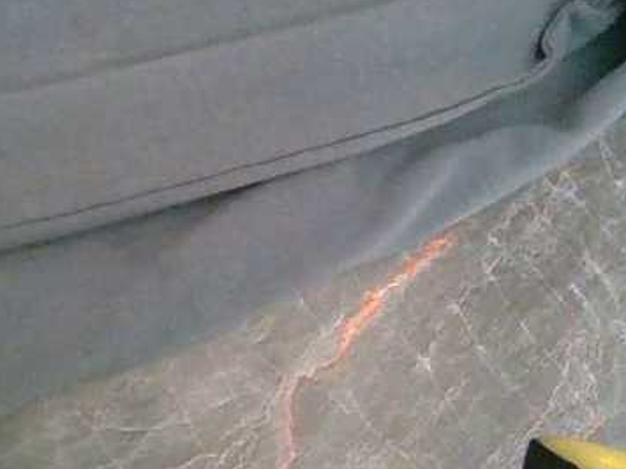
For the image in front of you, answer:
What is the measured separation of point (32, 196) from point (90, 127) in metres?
0.025

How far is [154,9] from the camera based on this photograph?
7.85 inches

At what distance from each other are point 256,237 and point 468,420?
8.8 cm

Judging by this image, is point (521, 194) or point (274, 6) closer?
point (274, 6)

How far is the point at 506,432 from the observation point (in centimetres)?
22.9

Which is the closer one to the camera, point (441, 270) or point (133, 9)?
point (133, 9)

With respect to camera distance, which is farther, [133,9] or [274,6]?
[274,6]

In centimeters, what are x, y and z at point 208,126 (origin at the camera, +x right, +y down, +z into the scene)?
(-3.1, -3.2, 20.1)

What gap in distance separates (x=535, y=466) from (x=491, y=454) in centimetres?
13.8

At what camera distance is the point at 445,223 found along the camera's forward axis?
0.766ft

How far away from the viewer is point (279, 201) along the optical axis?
0.207m

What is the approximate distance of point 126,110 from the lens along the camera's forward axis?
0.190m

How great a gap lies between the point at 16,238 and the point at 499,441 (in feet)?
0.520

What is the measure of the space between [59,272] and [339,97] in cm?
10.4

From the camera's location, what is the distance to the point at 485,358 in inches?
9.10

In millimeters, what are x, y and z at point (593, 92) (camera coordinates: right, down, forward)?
(99, -51, 262)

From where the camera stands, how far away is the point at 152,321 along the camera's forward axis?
18.3 cm

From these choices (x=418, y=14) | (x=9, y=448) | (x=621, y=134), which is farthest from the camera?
(x=621, y=134)

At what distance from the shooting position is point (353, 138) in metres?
0.223

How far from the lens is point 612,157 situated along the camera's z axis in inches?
10.78

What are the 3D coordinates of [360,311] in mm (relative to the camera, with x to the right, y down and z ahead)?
(14, 23, 213)

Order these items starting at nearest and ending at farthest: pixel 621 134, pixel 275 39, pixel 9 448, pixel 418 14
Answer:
1. pixel 9 448
2. pixel 275 39
3. pixel 418 14
4. pixel 621 134

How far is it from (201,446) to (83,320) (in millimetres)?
46
